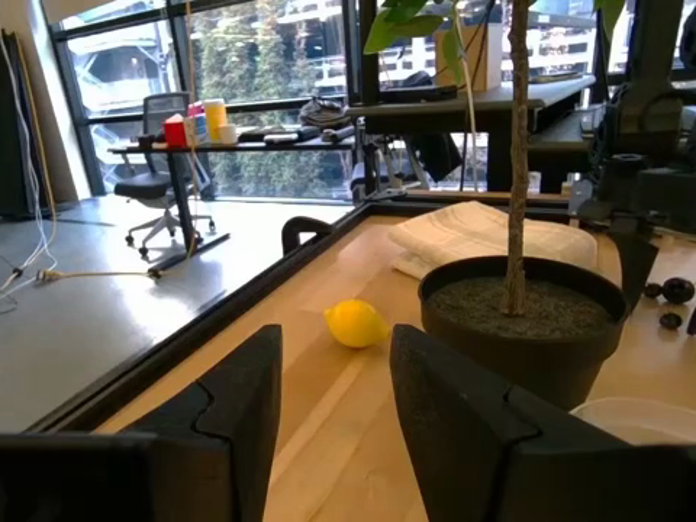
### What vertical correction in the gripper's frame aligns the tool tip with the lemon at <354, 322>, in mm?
136 millimeters down.

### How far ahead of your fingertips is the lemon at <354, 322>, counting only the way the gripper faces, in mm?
About 282 millimeters.

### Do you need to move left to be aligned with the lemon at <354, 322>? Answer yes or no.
no

